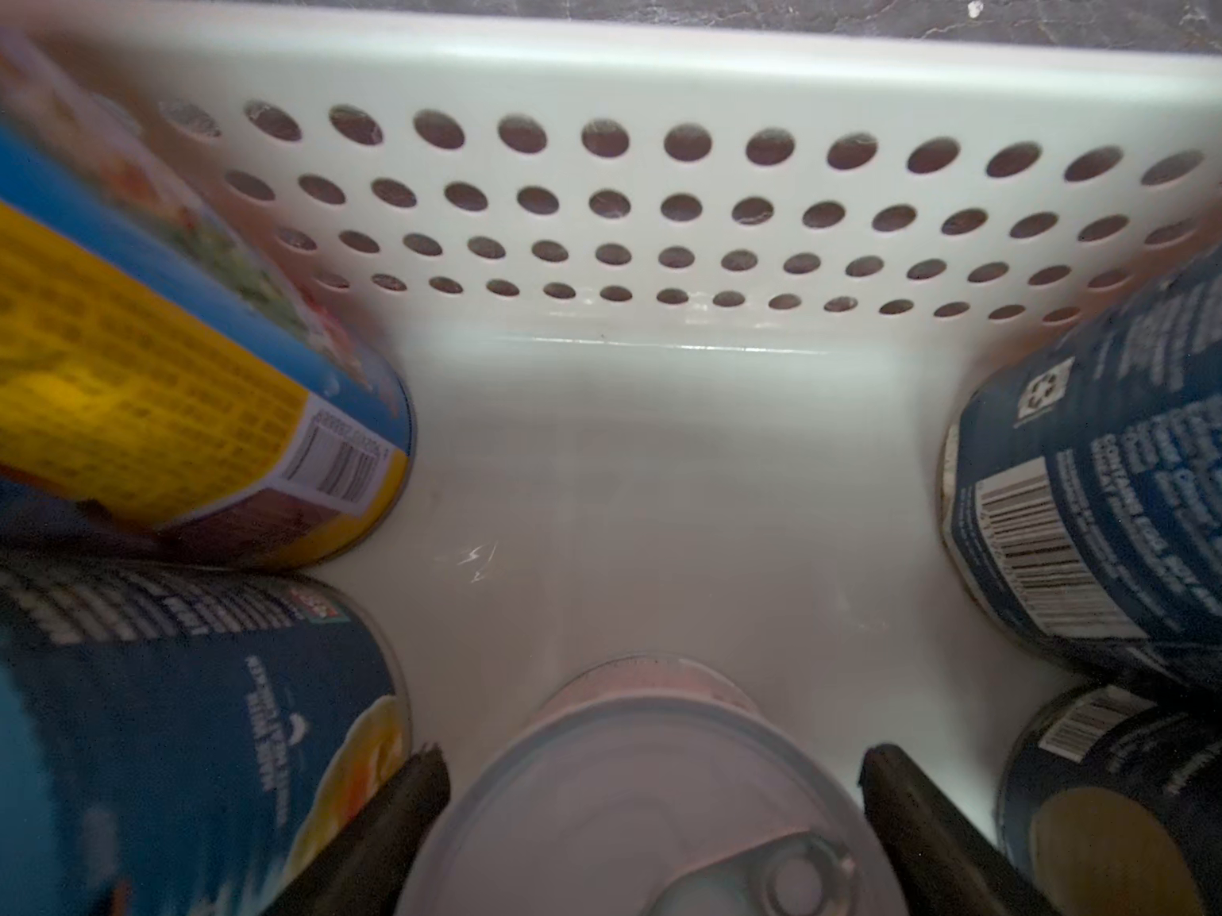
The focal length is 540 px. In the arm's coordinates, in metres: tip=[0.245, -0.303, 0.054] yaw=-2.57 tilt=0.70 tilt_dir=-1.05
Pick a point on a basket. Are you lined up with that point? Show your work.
Basket: pixel (640, 74)
Going straight down, the gripper lands at: (654, 775)
Gap right in the picture ≈ -0.003 m
Gap up in the picture ≈ 0.104 m
Picture right, in the arm's axes = (cos(yaw), sin(yaw)) = (cos(-2.57), sin(-2.57)) = (-0.841, -0.541)
Picture up, in the arm's axes = (-sin(yaw), cos(yaw)) = (0.541, -0.841)
Move = gap right × picture right + gap up × picture up = -0.003 × (-0.841, -0.541) + 0.104 × (0.541, -0.841) = (0.059, -0.086) m
Target = tip + move = (0.245, -0.303) + (0.059, -0.086) = (0.304, -0.389) m
Length of the move = √(0.059² + (-0.086)²) = 0.104 m
Lined up (within 0.02 m)? 0.104 ≥ 0.02, so no
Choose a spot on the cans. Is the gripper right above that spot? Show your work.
Cans: pixel (104, 346)
Going straight down, the gripper lands at: (654, 775)
Gap right in the picture ≈ -0.068 m
Gap up in the picture ≈ 0.055 m
Picture right, in the arm's axes = (cos(yaw), sin(yaw)) = (cos(-2.57), sin(-2.57)) = (-0.841, -0.541)
Picture up, in the arm's axes = (-sin(yaw), cos(yaw)) = (0.541, -0.841)
Move = gap right × picture right + gap up × picture up = -0.068 × (-0.841, -0.541) + 0.055 × (0.541, -0.841) = (0.087, -0.009) m
Target = tip + move = (0.245, -0.303) + (0.087, -0.009) = (0.332, -0.312) m
Length of the move = √(0.087² + (-0.009)²) = 0.087 m
Lined up (within 0.02 m)? 0.087 ≥ 0.02, so no
